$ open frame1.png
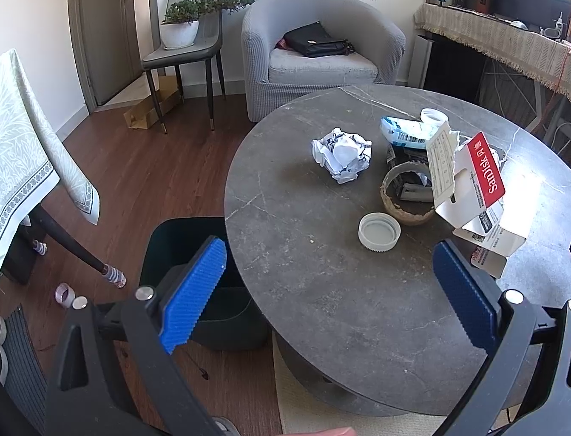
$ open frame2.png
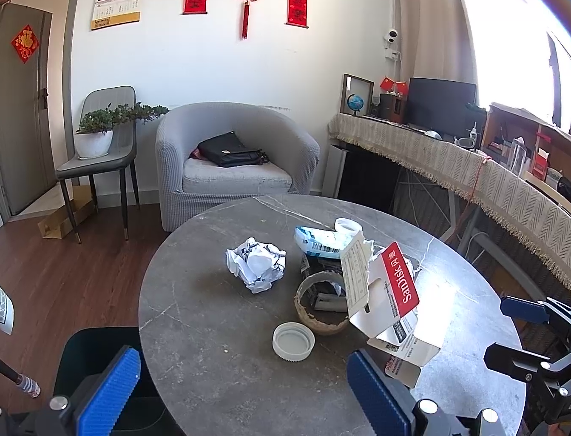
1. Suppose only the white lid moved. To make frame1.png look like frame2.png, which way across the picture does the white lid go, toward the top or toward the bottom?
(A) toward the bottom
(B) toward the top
A
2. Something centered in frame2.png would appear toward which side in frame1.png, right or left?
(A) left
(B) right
B
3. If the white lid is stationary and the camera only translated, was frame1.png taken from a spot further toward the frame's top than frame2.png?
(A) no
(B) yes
A
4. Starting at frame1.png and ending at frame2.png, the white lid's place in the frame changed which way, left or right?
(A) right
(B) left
B
